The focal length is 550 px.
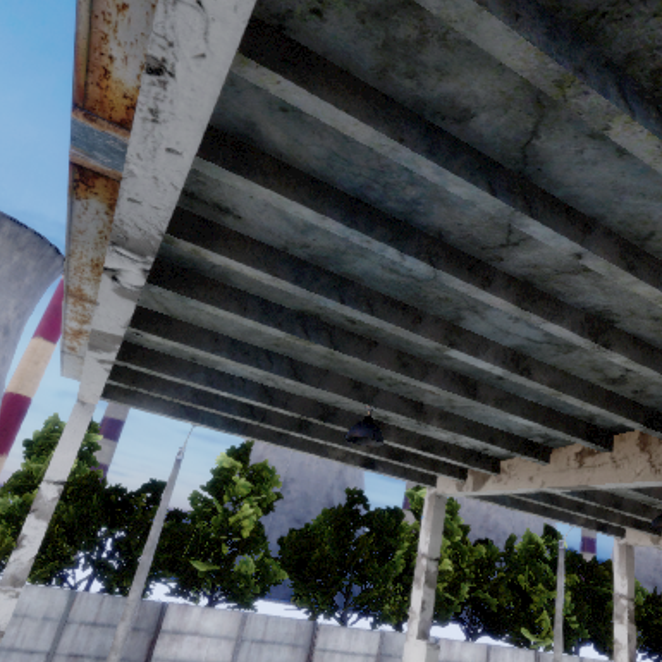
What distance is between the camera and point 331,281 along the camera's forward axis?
211 inches

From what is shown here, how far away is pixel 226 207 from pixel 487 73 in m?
2.61

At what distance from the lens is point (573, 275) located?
15.0ft

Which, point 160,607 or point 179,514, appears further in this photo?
point 179,514

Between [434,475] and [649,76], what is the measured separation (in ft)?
33.0

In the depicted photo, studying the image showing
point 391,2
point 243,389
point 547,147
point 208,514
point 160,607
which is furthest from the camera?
point 208,514

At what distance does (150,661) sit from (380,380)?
18.0 metres

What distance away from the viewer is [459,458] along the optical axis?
9579 mm

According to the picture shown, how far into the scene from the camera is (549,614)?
1259 inches

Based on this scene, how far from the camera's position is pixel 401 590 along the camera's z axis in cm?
2723

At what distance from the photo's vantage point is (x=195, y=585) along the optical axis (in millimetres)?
24717

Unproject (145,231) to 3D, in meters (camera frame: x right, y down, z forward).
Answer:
(-1.16, -0.64, 3.71)

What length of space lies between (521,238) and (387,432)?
5.51 metres

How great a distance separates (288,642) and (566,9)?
24.3 metres

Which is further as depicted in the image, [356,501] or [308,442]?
[356,501]

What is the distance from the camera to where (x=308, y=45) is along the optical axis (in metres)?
3.06

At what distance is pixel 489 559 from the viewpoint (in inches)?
1240

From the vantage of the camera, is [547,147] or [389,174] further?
[389,174]

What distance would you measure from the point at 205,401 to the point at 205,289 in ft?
12.0

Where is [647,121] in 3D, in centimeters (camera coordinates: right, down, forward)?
(158, -105, 256)

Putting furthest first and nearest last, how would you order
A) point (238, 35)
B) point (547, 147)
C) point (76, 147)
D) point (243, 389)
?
point (243, 389) → point (76, 147) → point (547, 147) → point (238, 35)

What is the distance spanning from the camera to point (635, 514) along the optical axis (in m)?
11.0

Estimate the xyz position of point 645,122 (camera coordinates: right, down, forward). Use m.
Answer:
(1.57, -1.03, 2.55)
